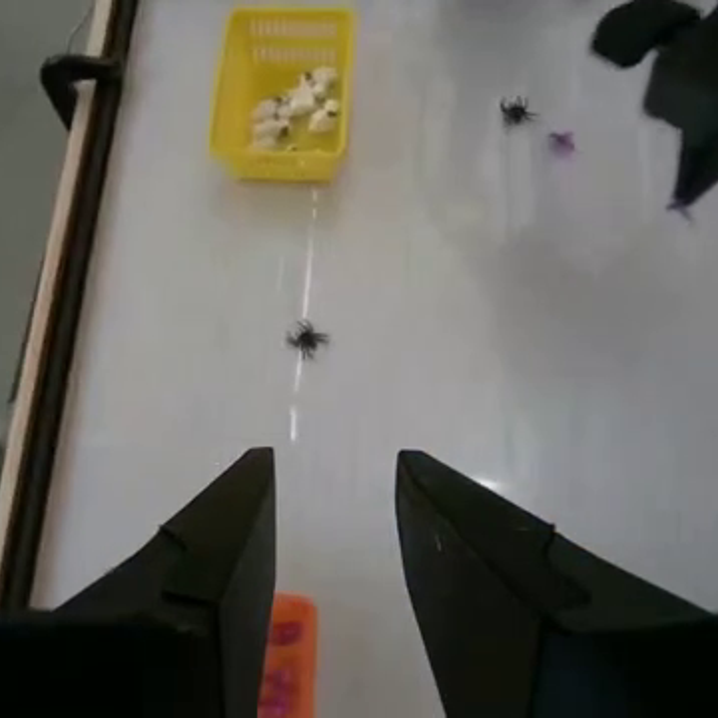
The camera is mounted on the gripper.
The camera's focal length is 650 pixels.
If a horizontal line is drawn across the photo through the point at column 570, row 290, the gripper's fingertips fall below it.
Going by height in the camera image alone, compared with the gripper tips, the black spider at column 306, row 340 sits higher.
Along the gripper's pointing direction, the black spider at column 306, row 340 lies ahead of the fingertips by 15.9 in.
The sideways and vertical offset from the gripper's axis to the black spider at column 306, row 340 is 0.4 in right and 4.1 in down.
